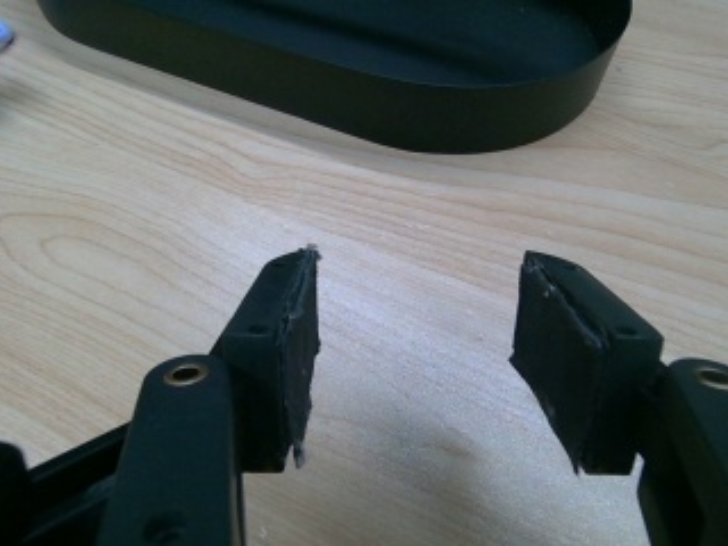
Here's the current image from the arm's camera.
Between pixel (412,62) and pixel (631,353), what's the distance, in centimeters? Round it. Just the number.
19
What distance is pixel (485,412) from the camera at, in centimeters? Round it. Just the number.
13
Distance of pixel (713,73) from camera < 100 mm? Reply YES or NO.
NO.
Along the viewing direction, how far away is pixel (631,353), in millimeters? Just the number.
70
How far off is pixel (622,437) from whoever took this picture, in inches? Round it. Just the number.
3
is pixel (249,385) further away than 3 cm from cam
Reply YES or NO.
YES.
